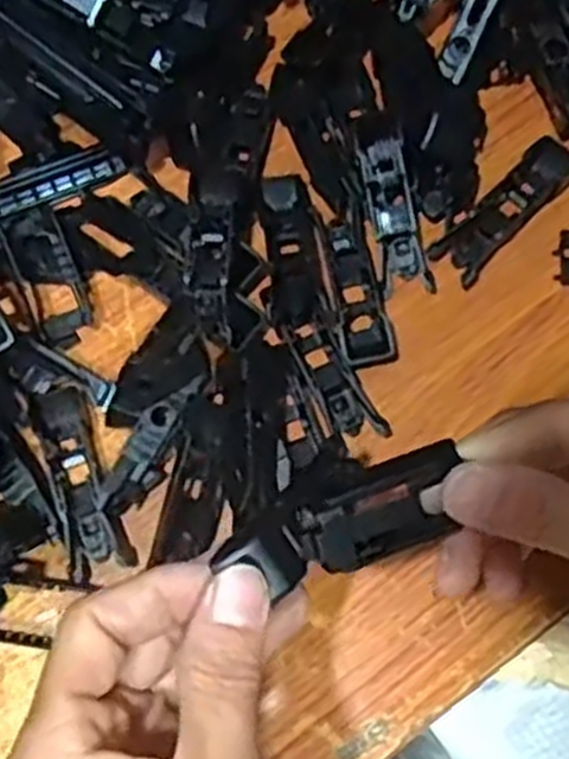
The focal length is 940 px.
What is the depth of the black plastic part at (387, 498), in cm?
24.8
